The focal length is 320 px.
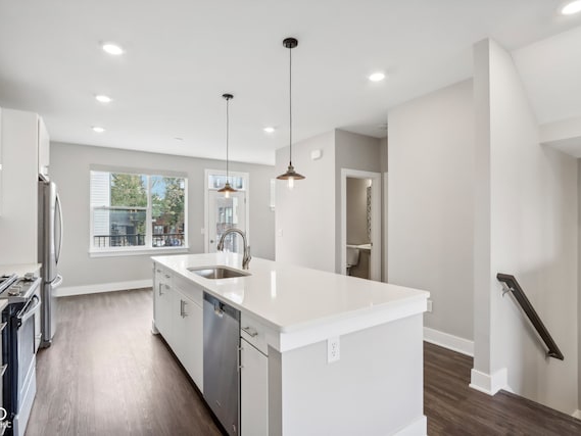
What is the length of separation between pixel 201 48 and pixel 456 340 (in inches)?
139

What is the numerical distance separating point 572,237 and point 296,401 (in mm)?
3877

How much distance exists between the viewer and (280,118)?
430 centimetres

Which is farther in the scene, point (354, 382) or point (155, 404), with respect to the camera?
point (155, 404)

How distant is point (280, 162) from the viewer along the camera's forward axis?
19.7ft

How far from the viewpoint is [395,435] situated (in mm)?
1754

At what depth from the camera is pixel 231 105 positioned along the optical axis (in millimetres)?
3776

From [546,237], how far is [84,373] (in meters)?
4.40

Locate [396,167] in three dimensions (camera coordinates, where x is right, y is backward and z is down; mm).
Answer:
(1244, -3740, -586)

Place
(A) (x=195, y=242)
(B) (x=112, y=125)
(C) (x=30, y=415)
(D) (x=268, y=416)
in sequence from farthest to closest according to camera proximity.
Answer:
(A) (x=195, y=242), (B) (x=112, y=125), (C) (x=30, y=415), (D) (x=268, y=416)

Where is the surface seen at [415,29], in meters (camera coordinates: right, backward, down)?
(0.88, -2.26, -1.34)

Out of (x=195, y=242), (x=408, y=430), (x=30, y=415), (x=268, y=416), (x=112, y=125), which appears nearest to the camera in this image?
(x=268, y=416)

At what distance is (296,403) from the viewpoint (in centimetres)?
140

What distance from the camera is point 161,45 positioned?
8.10 feet

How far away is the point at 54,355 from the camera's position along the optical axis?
3096 millimetres

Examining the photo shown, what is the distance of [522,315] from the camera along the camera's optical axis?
8.95ft

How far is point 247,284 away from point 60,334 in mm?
2947

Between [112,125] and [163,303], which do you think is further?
[112,125]

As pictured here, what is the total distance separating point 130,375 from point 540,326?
346 cm

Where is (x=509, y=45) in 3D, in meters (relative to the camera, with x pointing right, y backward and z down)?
(1.71, -2.49, -1.35)

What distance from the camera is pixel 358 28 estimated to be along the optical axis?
226 centimetres

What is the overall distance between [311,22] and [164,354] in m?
3.15

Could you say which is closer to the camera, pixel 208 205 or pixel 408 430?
pixel 408 430
